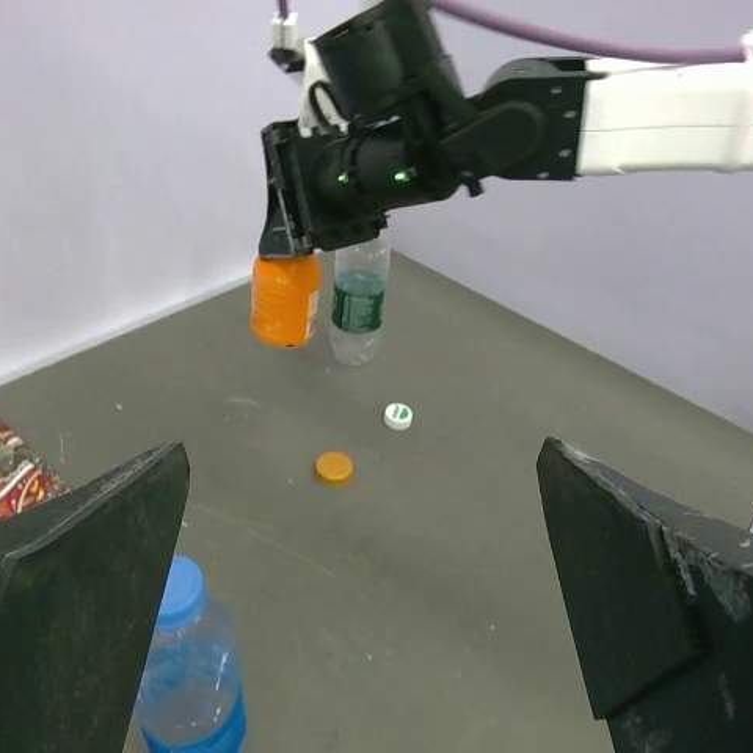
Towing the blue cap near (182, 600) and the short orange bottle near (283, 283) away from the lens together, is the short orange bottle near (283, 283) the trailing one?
no
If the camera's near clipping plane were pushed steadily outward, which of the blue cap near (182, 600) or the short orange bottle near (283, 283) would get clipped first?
the blue cap
